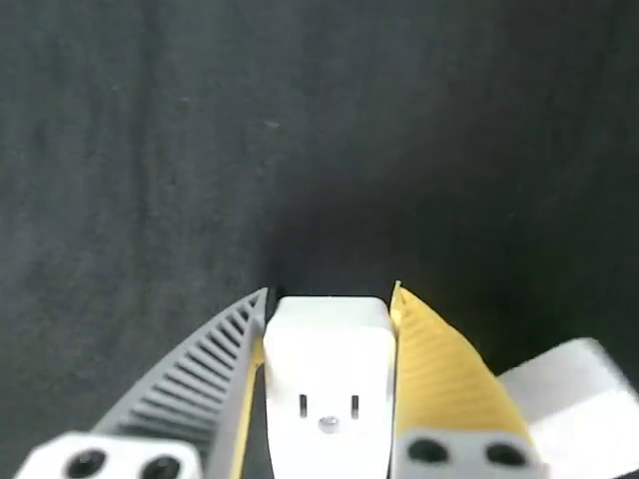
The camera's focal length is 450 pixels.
Could you estimate how far the point at 37,435 is from the camera? In inches, please. A rough figure will do. Leave out the unit.
5
Could you estimate how far the point at 143,342 is from the camera? In inches, please. A rough figure will do. Leave out the unit.
5
Find a white outlet socket. Give the pixel, then the depth in inches.
327,375, 4 inches
